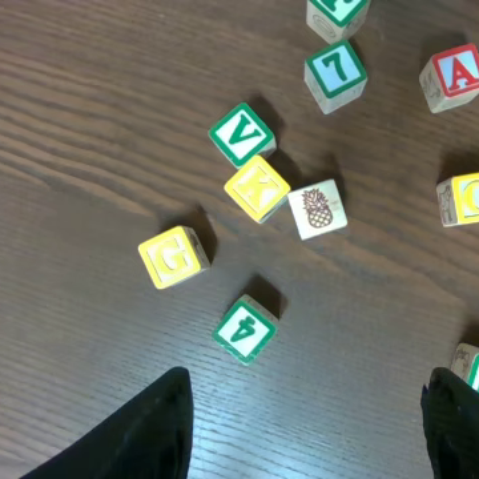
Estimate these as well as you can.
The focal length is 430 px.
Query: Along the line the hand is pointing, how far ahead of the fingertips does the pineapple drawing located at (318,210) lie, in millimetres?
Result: 174 mm
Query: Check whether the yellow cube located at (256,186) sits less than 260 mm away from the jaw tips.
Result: yes
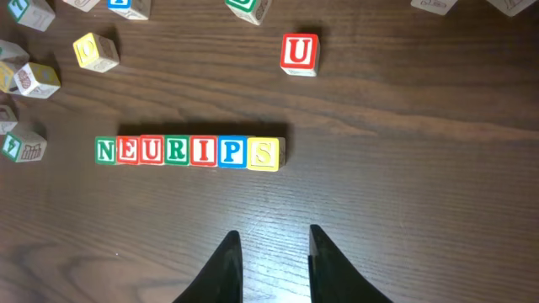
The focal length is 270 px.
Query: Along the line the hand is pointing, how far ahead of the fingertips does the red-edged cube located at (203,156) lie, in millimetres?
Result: 168 mm
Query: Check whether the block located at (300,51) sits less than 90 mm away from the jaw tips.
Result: no
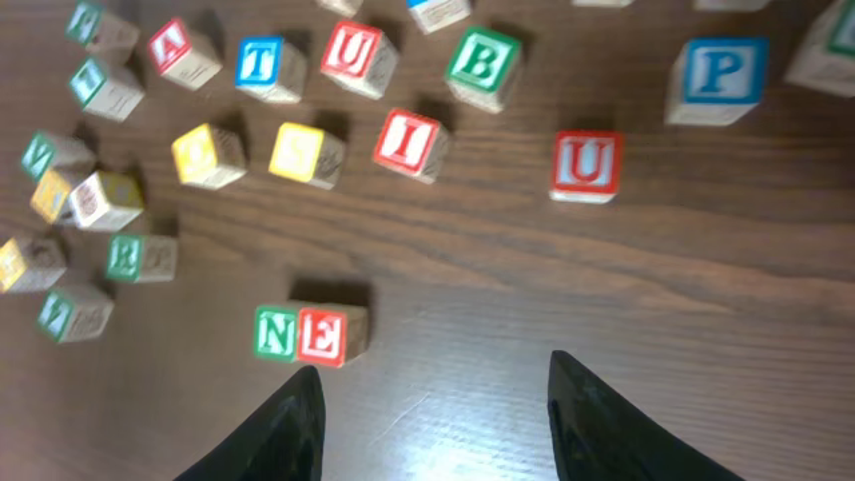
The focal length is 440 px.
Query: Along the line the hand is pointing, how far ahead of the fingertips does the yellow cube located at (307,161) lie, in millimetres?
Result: 178 mm
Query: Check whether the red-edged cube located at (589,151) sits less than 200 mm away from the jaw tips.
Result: yes
